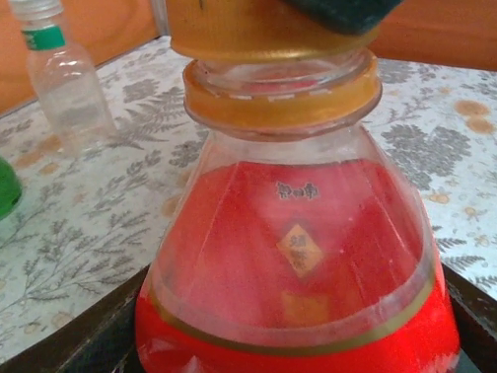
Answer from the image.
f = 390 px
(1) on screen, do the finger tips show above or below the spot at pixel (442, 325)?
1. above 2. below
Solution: 1
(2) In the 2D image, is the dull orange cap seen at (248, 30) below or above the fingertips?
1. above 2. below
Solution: 1
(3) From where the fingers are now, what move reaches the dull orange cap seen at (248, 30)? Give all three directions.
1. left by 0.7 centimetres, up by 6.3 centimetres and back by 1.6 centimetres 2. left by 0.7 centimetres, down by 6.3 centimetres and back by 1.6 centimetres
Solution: 1
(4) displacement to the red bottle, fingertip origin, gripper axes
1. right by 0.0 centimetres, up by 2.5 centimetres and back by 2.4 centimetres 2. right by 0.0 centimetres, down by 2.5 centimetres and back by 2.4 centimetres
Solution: 1
